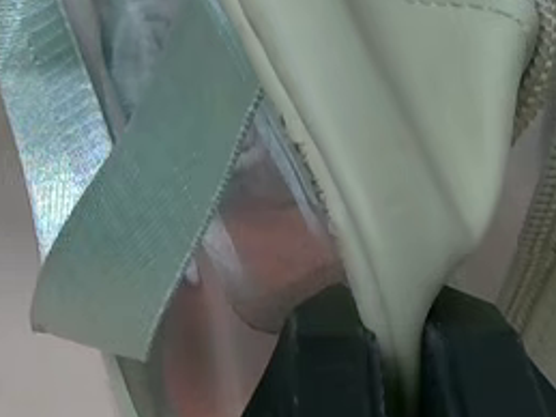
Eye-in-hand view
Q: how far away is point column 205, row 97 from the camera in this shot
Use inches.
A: roughly 4.3 inches
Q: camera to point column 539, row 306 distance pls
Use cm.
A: roughly 10.8 centimetres
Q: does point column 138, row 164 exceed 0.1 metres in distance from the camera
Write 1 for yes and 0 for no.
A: 1
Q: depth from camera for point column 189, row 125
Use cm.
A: roughly 11.3 centimetres
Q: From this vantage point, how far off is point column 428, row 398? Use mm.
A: roughly 77 millimetres
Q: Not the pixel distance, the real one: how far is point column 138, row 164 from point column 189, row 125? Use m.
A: roughly 0.016 metres
